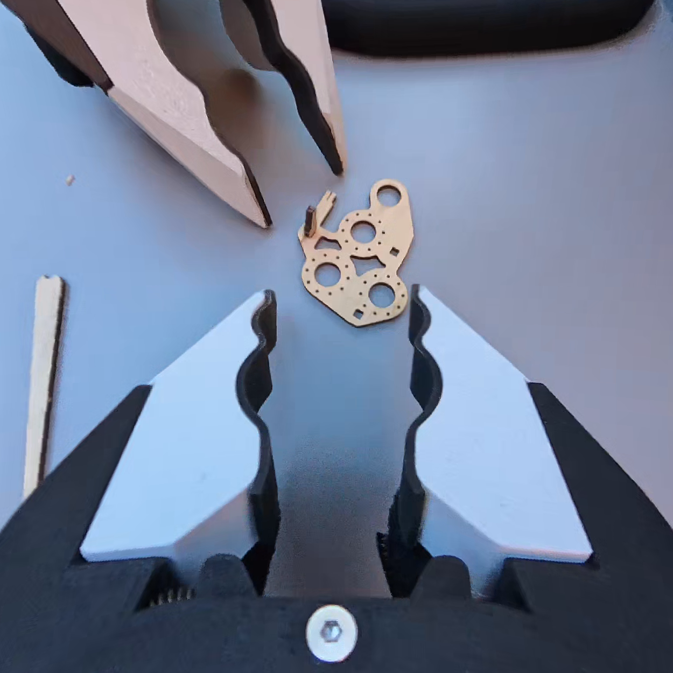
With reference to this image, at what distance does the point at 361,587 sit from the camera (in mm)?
141

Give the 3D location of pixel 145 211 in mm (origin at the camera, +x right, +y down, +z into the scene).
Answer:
(-76, -50, 174)

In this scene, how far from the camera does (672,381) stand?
16.2 cm

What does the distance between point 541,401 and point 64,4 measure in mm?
159

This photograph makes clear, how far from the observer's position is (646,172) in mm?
187

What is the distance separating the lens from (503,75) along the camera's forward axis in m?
0.20

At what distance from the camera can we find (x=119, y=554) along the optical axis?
6.4 centimetres

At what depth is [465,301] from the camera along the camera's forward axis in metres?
0.17

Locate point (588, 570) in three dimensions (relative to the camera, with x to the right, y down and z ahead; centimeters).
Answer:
(3.5, 3.2, 5.9)

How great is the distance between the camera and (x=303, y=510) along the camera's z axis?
0.15m

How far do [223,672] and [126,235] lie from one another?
0.528 feet

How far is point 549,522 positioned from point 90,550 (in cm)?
6.8

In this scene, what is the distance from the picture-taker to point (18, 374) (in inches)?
6.12

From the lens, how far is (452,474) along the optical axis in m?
0.07

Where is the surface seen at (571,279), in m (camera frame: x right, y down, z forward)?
(0.095, -0.023, 0.172)
